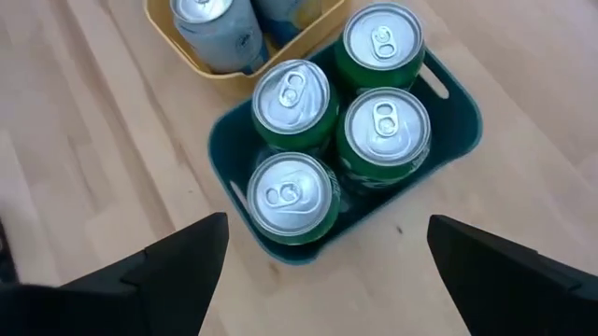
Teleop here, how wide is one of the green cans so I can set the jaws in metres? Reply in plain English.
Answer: Measured across, one of the green cans comes to 0.061 meters.
